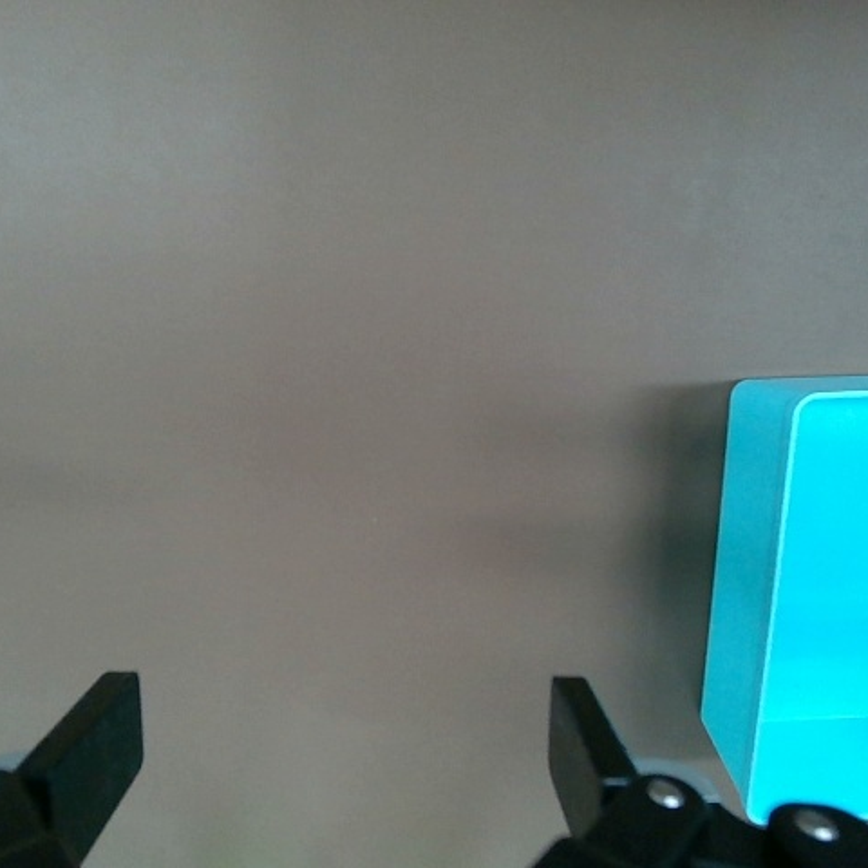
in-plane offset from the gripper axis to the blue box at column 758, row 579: Right: 26 cm, then down: 8 cm.
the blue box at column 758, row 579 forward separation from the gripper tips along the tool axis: 31 cm.
